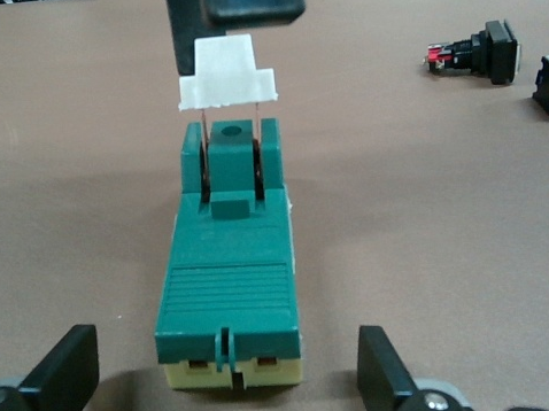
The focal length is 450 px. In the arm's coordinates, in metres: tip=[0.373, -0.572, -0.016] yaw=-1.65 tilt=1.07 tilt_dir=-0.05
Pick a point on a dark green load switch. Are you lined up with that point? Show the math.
Dark green load switch: at (229, 272)
Where the gripper would land if it went straight down: (227, 352)
Offset right in the picture ≈ 0.005 m
Offset up in the picture ≈ 0.003 m
Picture right, in the arm's axes = (cos(yaw), sin(yaw)) = (cos(-1.65), sin(-1.65)) = (-0.079, -0.997)
Picture up, in the arm's axes = (-sin(yaw), cos(yaw)) = (0.997, -0.079)
Move = offset right × picture right + offset up × picture up = 0.005 × (-0.079, -0.997) + 0.003 × (0.997, -0.079) = (0.003, -0.005) m
Goal = tip + move = (0.373, -0.572) + (0.003, -0.005) = (0.376, -0.577) m
Length of the move = √(0.003² + (-0.005)²) = 0.006 m
Lined up (within 0.02 m)? 0.006 < 0.02, so yes
